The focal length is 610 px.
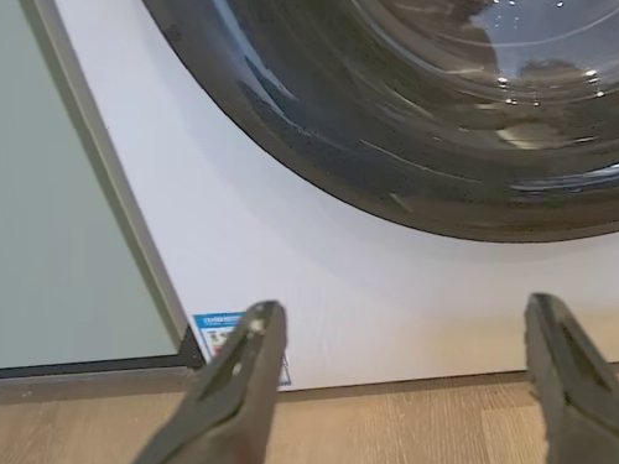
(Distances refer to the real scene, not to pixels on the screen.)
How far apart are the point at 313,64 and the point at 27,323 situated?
0.37 m

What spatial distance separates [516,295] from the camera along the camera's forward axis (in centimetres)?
50.6

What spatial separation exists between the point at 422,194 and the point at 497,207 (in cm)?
5.3

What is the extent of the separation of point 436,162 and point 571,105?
9.7cm

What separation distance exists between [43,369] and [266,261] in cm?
28.8

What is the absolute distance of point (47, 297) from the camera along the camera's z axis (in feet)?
1.83

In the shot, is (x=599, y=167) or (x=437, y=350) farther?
(x=437, y=350)

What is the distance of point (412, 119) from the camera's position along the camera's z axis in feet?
1.29

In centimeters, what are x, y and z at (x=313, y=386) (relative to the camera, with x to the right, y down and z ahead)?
(0.5, 15.4, 61.2)

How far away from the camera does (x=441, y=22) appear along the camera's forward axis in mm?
383

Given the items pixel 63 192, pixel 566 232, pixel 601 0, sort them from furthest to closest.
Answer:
pixel 63 192, pixel 566 232, pixel 601 0

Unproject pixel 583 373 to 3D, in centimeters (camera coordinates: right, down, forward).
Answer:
(3.7, 1.9, 7.8)

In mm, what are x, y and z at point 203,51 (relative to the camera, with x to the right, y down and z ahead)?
(-58, -102, 358)

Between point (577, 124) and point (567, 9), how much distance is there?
74 mm

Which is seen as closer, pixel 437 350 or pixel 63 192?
pixel 63 192

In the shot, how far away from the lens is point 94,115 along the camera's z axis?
43.3 centimetres

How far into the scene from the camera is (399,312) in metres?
0.53

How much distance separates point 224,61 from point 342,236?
0.17 metres

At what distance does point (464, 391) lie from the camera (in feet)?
1.98

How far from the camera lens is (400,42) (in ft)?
1.26

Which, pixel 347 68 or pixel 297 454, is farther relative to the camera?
pixel 297 454

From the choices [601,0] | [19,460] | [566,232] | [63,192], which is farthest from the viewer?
[19,460]

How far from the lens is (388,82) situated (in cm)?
38.8
